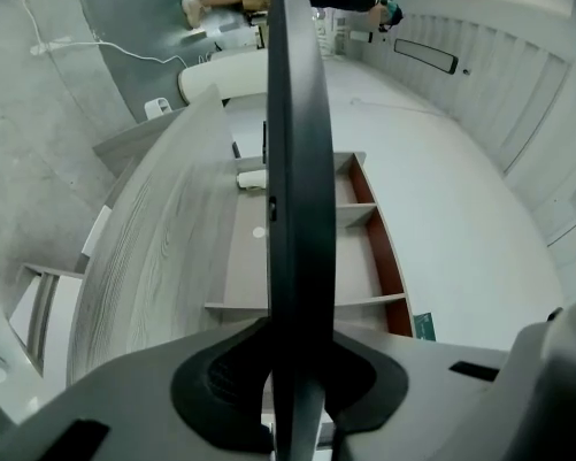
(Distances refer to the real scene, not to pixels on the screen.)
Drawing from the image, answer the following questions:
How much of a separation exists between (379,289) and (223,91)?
1558 millimetres

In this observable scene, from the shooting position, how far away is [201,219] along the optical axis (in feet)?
1.506

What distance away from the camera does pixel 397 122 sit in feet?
4.089

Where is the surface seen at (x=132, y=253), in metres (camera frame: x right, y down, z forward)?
(-0.251, 0.035, 0.222)

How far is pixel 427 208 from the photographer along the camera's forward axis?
29.45 inches

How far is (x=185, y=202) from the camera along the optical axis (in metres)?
0.385

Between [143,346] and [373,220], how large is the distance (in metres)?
0.727

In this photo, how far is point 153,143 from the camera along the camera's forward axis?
59.3 centimetres

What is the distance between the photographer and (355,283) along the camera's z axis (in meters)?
0.568

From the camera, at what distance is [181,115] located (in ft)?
1.201

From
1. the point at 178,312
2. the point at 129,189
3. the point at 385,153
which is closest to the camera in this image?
the point at 129,189

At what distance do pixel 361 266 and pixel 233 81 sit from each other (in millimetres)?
1407

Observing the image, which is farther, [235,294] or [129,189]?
[235,294]

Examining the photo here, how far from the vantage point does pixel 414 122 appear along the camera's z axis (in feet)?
4.170

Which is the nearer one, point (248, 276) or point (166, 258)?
point (166, 258)

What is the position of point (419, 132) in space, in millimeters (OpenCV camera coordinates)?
(1100, -825, 1167)

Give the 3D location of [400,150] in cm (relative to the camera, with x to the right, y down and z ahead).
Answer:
(76.3, -54.8, 101.5)

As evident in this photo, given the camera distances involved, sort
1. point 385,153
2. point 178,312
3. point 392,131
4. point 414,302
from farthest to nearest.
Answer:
point 392,131
point 385,153
point 414,302
point 178,312

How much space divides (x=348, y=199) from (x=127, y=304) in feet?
2.695

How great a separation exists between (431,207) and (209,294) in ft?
3.455

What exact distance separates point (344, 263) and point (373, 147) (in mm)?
856

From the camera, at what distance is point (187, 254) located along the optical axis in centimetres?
38.1

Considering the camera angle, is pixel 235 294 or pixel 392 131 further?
pixel 392 131
